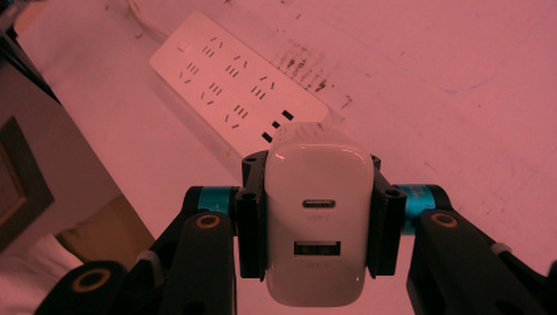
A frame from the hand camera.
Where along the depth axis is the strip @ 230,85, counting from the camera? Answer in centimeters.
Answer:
29.2 centimetres
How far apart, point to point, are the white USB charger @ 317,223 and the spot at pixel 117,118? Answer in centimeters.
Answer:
36.2 centimetres
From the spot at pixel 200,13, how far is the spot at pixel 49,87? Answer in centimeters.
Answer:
27.3 centimetres
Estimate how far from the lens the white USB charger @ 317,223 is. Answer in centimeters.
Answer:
8.3 centimetres
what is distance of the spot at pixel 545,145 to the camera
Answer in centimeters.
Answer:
22.4 centimetres
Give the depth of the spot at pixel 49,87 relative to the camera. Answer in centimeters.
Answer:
42.2 centimetres
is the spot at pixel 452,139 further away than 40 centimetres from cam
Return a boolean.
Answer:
false
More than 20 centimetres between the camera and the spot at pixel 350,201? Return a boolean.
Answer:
false
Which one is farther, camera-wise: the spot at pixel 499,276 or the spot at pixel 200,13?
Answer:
the spot at pixel 200,13
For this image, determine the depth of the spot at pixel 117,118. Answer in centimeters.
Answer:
36.5 centimetres
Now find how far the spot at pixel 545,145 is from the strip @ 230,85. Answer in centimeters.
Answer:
27.6 centimetres
